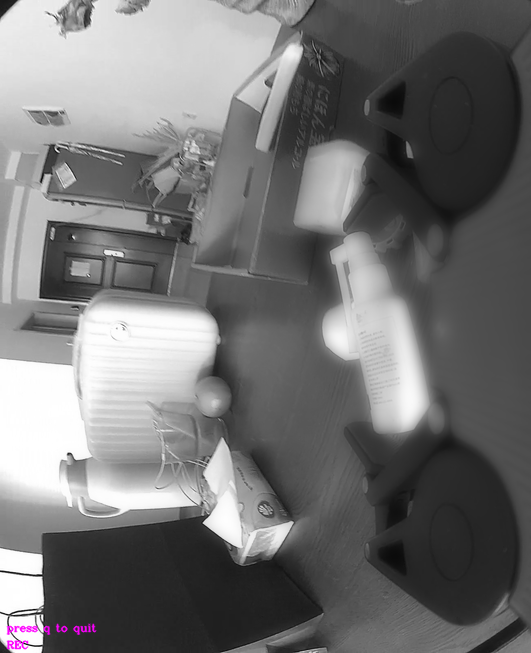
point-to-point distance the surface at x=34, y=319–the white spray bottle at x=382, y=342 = 4.27 m
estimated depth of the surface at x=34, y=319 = 3.05 m
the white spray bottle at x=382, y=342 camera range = 0.12 m
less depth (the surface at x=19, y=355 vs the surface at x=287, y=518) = the surface at x=287, y=518
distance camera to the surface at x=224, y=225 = 0.48 m
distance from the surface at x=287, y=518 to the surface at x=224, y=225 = 0.44 m
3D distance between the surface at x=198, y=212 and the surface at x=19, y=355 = 2.13 m
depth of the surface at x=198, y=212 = 2.56 m
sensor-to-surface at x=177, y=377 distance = 0.48 m
